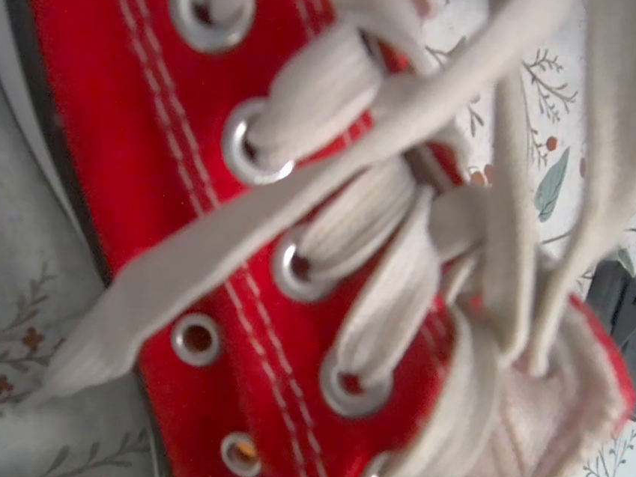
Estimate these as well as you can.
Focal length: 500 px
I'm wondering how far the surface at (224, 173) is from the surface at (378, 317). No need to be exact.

3 cm.

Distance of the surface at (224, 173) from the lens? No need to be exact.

7 cm.

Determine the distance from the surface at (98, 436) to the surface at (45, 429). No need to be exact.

1 cm.

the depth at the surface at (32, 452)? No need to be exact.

9 cm.

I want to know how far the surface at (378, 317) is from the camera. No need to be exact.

7 cm.

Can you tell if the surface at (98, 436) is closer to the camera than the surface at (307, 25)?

No.

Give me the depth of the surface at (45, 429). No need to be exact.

9 cm.

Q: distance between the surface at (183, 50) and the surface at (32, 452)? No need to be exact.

8 cm.

